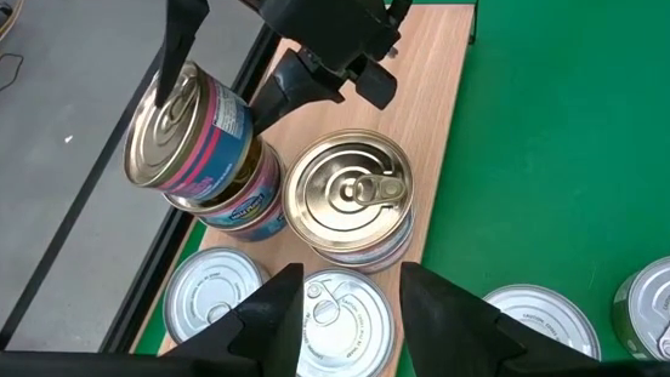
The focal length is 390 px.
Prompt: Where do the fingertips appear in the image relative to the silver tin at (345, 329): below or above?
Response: The fingertips appear above the silver tin at (345, 329) in the image.

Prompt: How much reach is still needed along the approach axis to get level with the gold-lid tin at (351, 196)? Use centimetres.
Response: It's 14.0 cm.

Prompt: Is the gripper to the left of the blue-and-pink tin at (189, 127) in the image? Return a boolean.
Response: False

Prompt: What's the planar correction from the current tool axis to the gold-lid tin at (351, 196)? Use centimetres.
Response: Go 1.0 cm right and 2.1 cm down.

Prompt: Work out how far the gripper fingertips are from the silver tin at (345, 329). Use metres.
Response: 0.173 m.

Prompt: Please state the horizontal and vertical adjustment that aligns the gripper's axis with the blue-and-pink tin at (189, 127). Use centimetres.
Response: Move 8.4 cm left and 2.3 cm up.

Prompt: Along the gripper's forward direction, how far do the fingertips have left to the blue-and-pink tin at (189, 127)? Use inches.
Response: 5.1 in along the approach axis.

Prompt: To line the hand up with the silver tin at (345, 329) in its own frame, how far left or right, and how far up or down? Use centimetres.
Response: Shift 0.7 cm right and 11.4 cm down.

